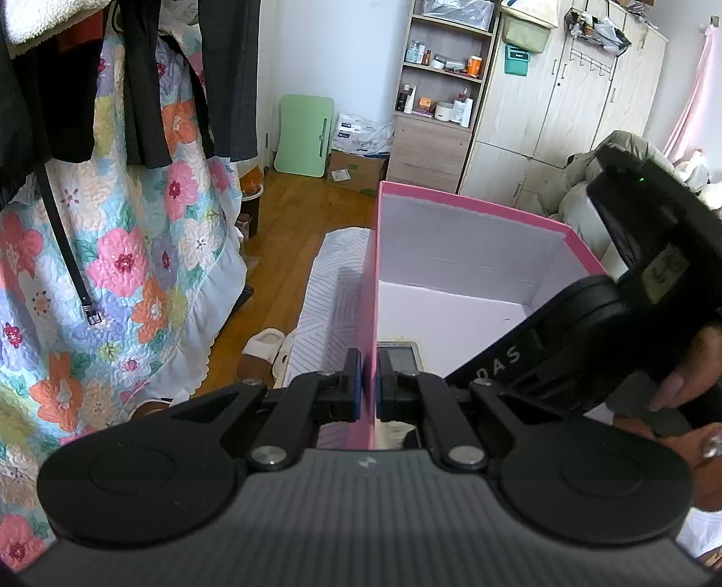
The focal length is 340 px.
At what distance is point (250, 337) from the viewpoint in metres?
1.174

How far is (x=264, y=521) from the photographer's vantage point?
0.043m

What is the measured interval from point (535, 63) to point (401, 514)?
209.3 centimetres

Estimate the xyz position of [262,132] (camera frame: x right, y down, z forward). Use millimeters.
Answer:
(-706, -1029, 2130)

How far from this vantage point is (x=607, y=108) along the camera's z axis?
4.808 ft

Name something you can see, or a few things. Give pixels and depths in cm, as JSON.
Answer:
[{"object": "pink box", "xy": [474, 206], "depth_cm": 30.0}]

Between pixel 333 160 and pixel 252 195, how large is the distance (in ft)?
2.796

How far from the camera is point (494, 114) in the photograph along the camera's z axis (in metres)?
1.679

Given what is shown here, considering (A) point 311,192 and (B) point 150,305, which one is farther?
(A) point 311,192

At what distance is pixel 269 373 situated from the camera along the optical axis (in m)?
1.023

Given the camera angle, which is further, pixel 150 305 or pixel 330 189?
pixel 330 189

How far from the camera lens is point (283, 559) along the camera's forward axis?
1.38 inches

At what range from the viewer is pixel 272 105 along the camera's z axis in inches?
83.75

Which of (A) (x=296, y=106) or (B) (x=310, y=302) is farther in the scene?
(A) (x=296, y=106)

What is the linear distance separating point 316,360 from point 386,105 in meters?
2.151

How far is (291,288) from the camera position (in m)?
1.426

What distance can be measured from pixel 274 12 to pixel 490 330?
228.1 cm

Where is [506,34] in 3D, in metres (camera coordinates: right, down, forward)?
(0.763, -1.305, 1.327)
